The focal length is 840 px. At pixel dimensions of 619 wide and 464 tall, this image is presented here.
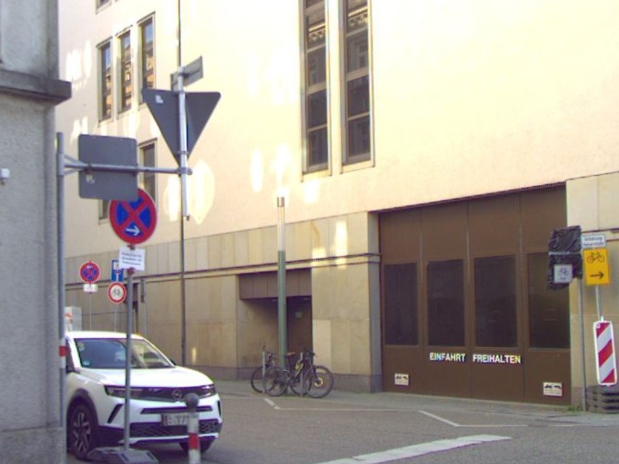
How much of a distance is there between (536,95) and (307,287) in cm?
723

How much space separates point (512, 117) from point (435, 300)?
5671 mm

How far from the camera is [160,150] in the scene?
26631 mm

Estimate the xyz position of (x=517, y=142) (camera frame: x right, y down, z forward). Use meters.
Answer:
(3.94, -1.64, 17.58)

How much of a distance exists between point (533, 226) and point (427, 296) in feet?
9.41

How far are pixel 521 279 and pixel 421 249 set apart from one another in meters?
2.59

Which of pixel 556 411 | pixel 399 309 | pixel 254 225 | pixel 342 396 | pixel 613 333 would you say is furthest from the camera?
pixel 254 225

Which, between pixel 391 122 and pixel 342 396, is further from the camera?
pixel 391 122

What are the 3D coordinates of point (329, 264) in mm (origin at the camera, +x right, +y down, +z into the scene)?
(428, 765, 21060)

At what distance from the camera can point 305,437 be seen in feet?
37.7

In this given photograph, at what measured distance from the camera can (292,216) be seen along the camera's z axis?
22.1m

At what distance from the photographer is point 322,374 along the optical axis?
21.0 metres

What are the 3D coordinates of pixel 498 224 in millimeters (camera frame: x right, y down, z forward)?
(3760, -118, 18306)

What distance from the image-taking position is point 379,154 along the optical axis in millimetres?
20058

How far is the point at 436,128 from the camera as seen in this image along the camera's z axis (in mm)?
18987

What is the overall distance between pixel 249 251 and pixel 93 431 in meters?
14.0

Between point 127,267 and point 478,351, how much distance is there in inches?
533

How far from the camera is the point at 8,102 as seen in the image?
23.1ft

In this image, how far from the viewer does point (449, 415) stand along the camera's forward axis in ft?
45.8

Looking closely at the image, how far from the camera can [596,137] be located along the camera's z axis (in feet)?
53.8

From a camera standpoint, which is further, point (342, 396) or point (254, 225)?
point (254, 225)

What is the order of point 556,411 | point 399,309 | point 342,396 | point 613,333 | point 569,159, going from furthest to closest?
point 399,309 → point 342,396 → point 569,159 → point 613,333 → point 556,411

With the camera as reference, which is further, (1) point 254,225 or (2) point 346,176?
(1) point 254,225
